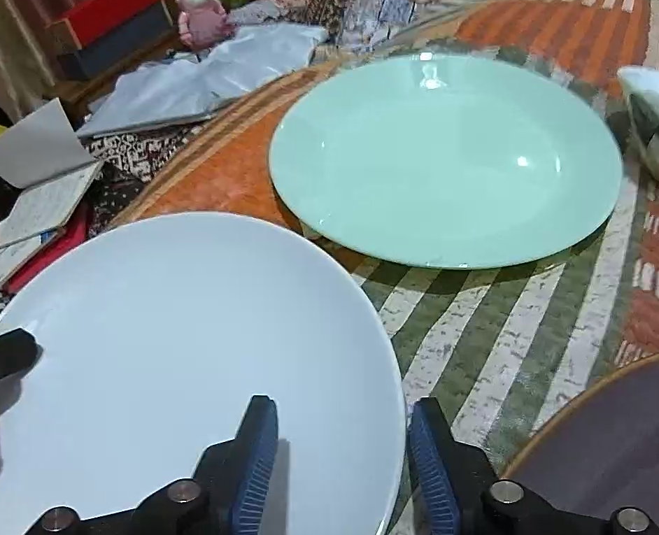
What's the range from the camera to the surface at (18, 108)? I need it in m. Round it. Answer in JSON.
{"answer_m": 1.14}
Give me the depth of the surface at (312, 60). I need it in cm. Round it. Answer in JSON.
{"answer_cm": 68}
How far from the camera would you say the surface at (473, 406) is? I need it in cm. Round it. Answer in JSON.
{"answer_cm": 13}
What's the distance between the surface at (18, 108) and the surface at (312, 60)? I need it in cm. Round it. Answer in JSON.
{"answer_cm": 116}
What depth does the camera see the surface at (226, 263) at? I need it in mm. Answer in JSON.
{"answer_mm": 176}
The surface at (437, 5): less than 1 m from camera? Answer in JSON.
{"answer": true}
